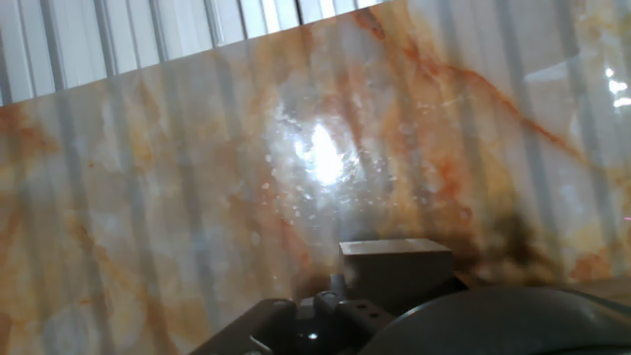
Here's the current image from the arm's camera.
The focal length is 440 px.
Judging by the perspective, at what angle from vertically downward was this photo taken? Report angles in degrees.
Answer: 3
